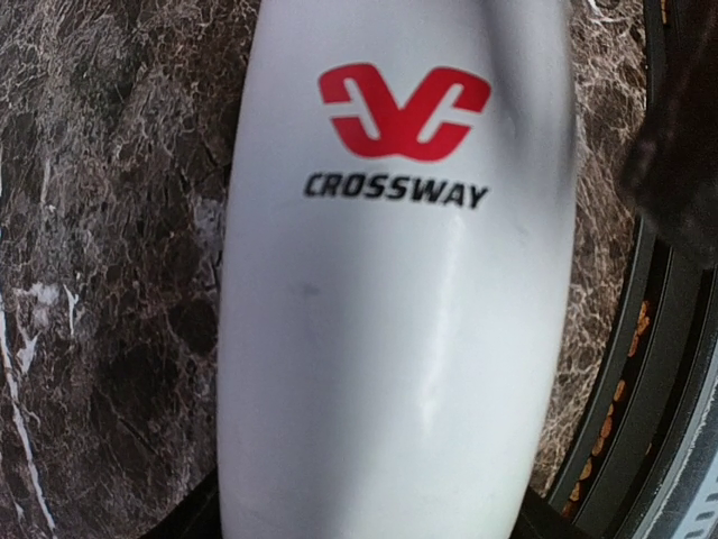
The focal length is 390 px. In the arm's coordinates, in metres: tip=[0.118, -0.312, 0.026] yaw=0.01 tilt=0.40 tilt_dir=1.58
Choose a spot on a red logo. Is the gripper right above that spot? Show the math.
Red logo: at (399, 126)
Going straight down, the gripper lands at: (358, 447)
Error right in the picture: about 0.006 m
Error up in the picture: about 0.070 m
Picture right, in the arm's axes = (cos(yaw), sin(yaw)) = (cos(0.01), sin(0.01)) = (1.000, 0.010)
Picture up, in the arm's axes = (-sin(yaw), cos(yaw)) = (-0.010, 1.000)
Move = error right * picture right + error up * picture up = 0.006 * (1.000, 0.010) + 0.070 * (-0.010, 1.000) = (0.005, 0.070) m
New position = tip + move = (0.118, -0.312) + (0.005, 0.070) = (0.123, -0.242) m
Length of the move = sqrt(0.005^2 + 0.070^2) = 0.070 m
Lined up (within 0.02 m)? 0.070 >= 0.02, so no
